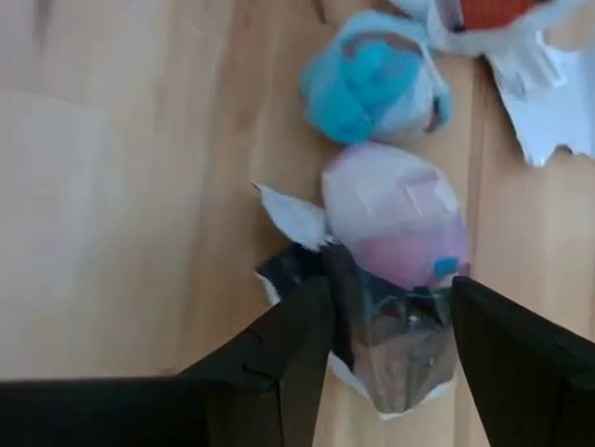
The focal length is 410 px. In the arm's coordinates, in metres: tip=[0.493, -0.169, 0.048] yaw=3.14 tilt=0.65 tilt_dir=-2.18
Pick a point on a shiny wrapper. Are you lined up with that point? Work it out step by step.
Shiny wrapper: at (396, 345)
Going straight down, the gripper lands at: (390, 296)
Error right in the picture ≈ 0.003 m
Error up in the picture ≈ -0.013 m
Picture right, in the arm's axes = (cos(yaw), sin(yaw)) = (cos(3.14), sin(3.14)) = (-1.000, 0.002)
Picture up, in the arm's axes = (-sin(yaw), cos(yaw)) = (-0.002, -1.000)
Move = error right * picture right + error up * picture up = 0.003 * (-1.000, 0.002) + (-0.013) * (-0.002, -1.000) = (-0.003, 0.013) m
Goal = tip + move = (0.493, -0.169) + (-0.003, 0.013) = (0.490, -0.156) m
Length of the move = sqrt((-0.003)^2 + 0.013^2) = 0.013 m
Lined up (within 0.02 m)? 0.013 < 0.02, so yes
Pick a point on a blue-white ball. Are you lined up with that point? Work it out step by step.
Blue-white ball: at (366, 82)
Going straight down, the gripper lands at: (390, 296)
Error right in the picture ≈ -0.005 m
Error up in the picture ≈ 0.065 m
Picture right, in the arm's axes = (cos(yaw), sin(yaw)) = (cos(3.14), sin(3.14)) = (-1.000, 0.002)
Picture up, in the arm's axes = (-sin(yaw), cos(yaw)) = (-0.002, -1.000)
Move = error right * picture right + error up * picture up = -0.005 * (-1.000, 0.002) + 0.065 * (-0.002, -1.000) = (0.005, -0.065) m
Goal = tip + move = (0.493, -0.169) + (0.005, -0.065) = (0.498, -0.234) m
Length of the move = sqrt(0.005^2 + (-0.065)^2) = 0.065 m
Lined up (within 0.02 m)? 0.065 >= 0.02, so no
